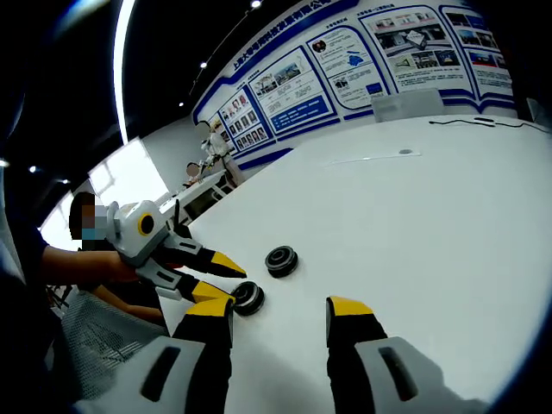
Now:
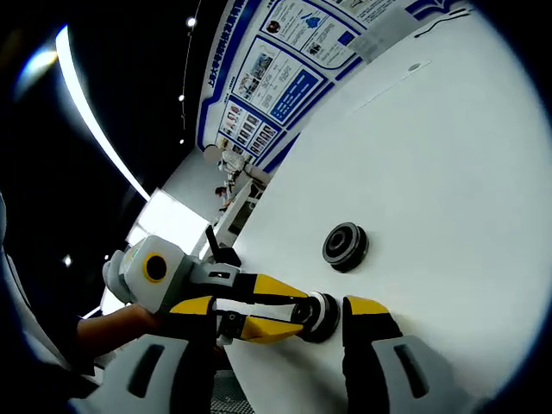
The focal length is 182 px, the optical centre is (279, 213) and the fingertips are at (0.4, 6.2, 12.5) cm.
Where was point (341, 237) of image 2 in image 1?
[281, 254]
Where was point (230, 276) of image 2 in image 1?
[196, 248]
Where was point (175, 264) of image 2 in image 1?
[159, 227]
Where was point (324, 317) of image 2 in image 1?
[252, 300]
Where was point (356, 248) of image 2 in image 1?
[288, 265]
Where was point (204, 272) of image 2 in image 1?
[176, 241]
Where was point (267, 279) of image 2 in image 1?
[223, 256]
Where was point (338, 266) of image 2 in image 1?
[272, 271]
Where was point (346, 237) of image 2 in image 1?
[284, 255]
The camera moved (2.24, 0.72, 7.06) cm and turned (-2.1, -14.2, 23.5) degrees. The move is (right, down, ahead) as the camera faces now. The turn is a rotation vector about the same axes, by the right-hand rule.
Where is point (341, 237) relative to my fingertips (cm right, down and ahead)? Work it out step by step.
Same point in image 1: (281, 254)
Lens distortion: small
Corrected for the turn = (281, 254) rotated by (2.1, 14.2, -23.5) degrees = (341, 235)
Parallax in y = 235 - 237 = -2 px, too small to triangulate
Depth by eye ≈ 15.3 cm
Right of the camera ≈ 5.5 cm
Down from the camera ≈ 2.1 cm
Offset = (right, down, depth) - fingertips = (5.5, 2.1, 15.3) - (0.4, 6.2, 12.5) = (5.1, -4.1, 2.8) cm
Is that point where the fingertips would close? no
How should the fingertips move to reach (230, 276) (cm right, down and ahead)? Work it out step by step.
Same point in image 1: (196, 248)
Lens distortion: too large to triangulate
Depth by eye ≈ 16.2 cm
Right of the camera ≈ -4.6 cm
Down from the camera ≈ 6.0 cm
Offset = (right, down, depth) - fingertips = (-4.6, 6.0, 16.2) - (0.4, 6.2, 12.5) = (-5.0, -0.2, 3.7) cm
Is that point where the fingertips would close? no
